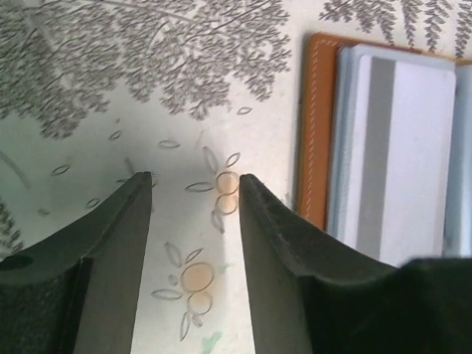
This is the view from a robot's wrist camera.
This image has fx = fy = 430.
Which way should I jog the tool to line it up with the brown card holder at pixel (327, 44), left or right? Answer in a sentence.
It's right for the brown card holder at pixel (327, 44).
In gripper-forward terms, how far away is the brown card holder at pixel (327, 44) from the tips (meters)? Roughly is fine. Tell me briefly.
0.06 m forward.
